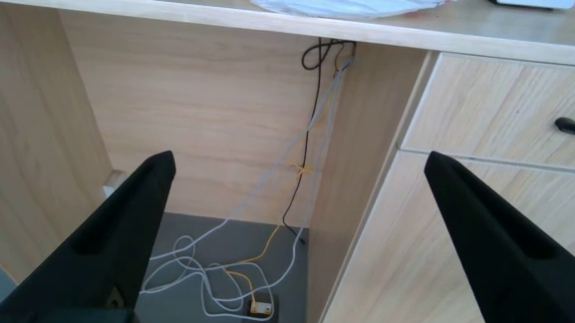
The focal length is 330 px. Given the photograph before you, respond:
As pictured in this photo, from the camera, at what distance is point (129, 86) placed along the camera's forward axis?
92.7 cm

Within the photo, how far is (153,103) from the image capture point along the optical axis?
0.957 metres

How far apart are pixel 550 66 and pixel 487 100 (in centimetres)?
5.7

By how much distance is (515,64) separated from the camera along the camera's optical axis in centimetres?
33.5

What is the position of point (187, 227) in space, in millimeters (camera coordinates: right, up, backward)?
(-372, -246, -1221)

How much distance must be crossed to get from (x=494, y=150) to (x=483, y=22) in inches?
5.64

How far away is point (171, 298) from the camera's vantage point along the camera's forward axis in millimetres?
1042

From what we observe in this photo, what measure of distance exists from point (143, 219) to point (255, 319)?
3.369ft

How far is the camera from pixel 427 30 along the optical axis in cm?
32.7

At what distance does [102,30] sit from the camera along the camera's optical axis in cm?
83.2

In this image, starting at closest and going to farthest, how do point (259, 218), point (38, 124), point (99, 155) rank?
point (38, 124)
point (99, 155)
point (259, 218)

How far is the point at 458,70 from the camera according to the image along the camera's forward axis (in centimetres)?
34.6

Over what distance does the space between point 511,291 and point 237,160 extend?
3.334 ft

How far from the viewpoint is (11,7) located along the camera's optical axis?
691mm

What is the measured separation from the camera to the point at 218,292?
1.065 m

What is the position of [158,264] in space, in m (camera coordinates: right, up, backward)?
(-0.442, -0.353, -1.117)

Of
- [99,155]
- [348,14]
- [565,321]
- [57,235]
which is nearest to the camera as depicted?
[565,321]

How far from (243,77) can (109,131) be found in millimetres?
486

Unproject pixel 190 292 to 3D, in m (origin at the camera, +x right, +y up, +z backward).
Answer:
(-0.315, -0.425, -1.058)

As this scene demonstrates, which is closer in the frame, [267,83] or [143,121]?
[267,83]

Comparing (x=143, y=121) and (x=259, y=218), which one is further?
(x=259, y=218)

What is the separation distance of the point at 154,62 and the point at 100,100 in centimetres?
23.1

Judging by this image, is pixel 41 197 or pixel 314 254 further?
pixel 314 254
